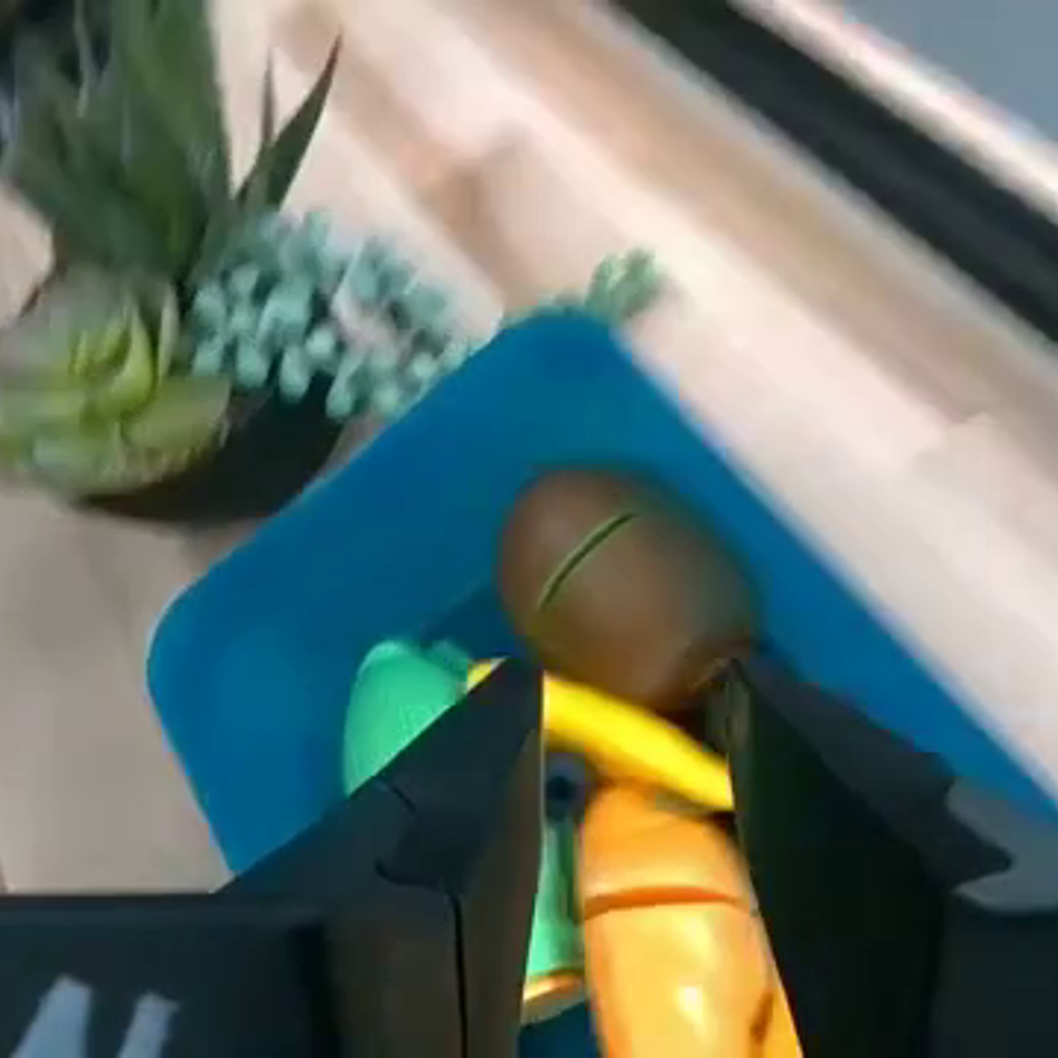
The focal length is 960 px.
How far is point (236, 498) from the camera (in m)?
0.269
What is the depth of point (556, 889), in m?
0.194
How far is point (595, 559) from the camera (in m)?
0.208
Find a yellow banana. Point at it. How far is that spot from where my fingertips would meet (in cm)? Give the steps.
Where the fingertips would meet: at (649, 693), depth ≈ 10.9 cm
Yellow banana: at (639, 750), depth ≈ 19.3 cm
Forward = object depth - fingertip depth = 19.3 - 10.9 = 8.4 cm
Right of the fingertips ≈ 0.6 cm
Down from the fingertips ≈ 2.6 cm
Total distance = sqrt(forward^2 + right^2 + down^2) = sqrt(8.4^2 + 0.6^2 + 2.6^2) = 8.8 cm
